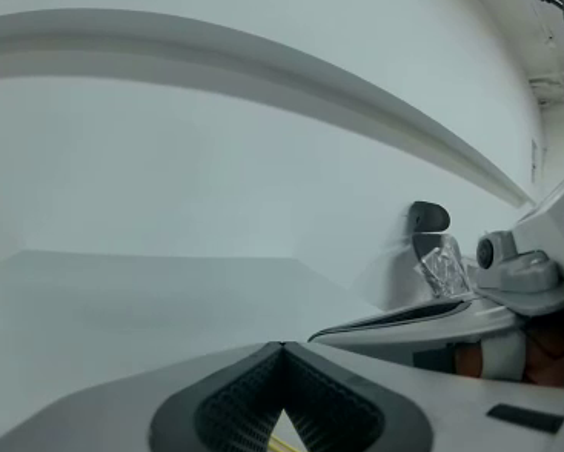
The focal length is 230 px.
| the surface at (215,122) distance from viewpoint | 700 millimetres |
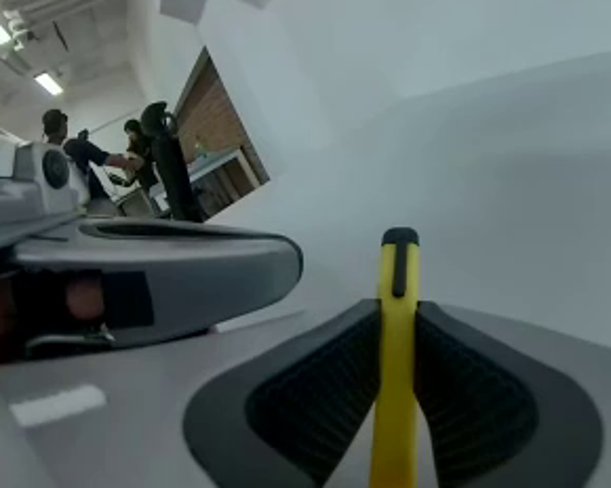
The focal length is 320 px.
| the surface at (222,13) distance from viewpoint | 1097 millimetres |
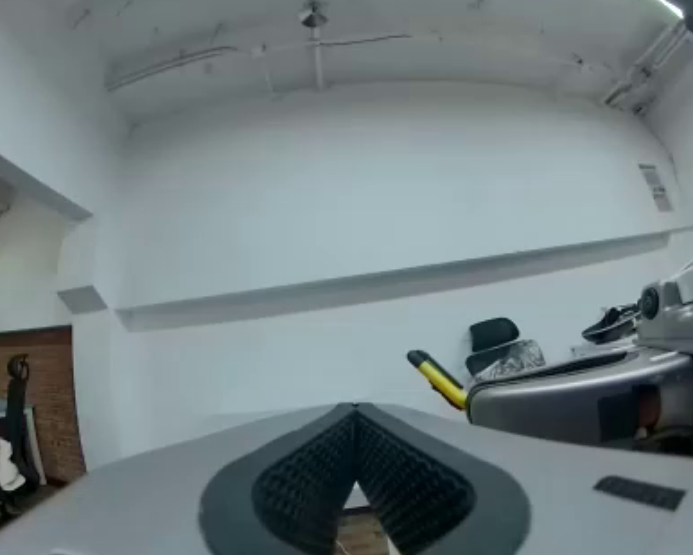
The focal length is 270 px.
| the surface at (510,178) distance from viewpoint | 1637 millimetres |
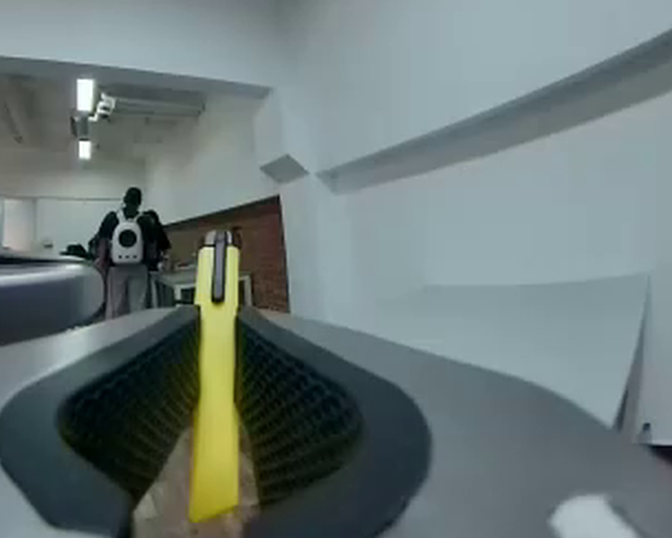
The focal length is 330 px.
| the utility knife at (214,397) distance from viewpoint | 110 millimetres |
